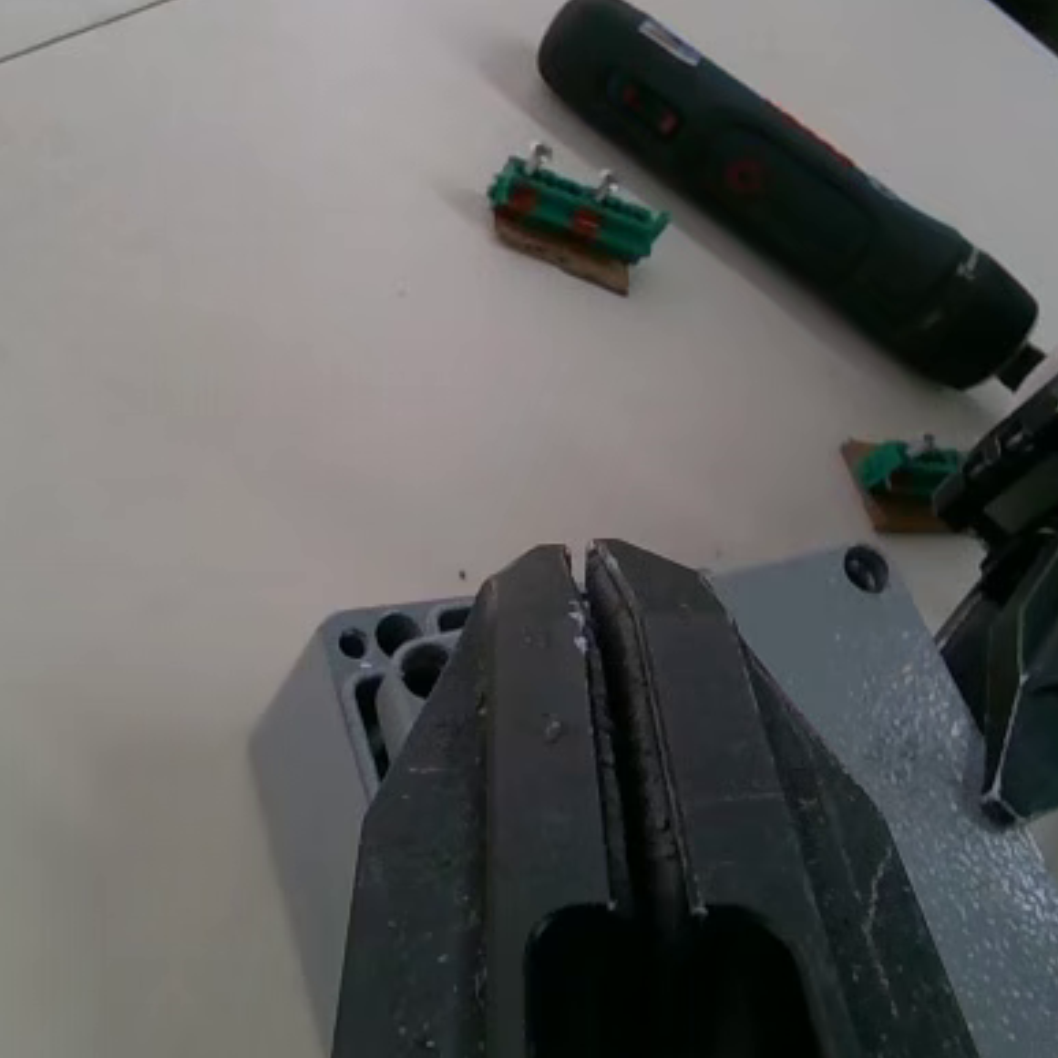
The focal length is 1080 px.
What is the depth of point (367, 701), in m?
0.143
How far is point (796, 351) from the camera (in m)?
0.328
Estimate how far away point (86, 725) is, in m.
0.173
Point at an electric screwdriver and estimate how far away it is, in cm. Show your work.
Pixel: (922, 291)
Edge pixels: (754, 245), (830, 145)
Size in pixels = sqrt((830 - 754)^2 + (245 - 145)^2) = 126 px
Physical size: about 3.7 cm
Depth = focal length * physical size / size in pixels = 1080 * 3.7 / 126 = 31.7 cm
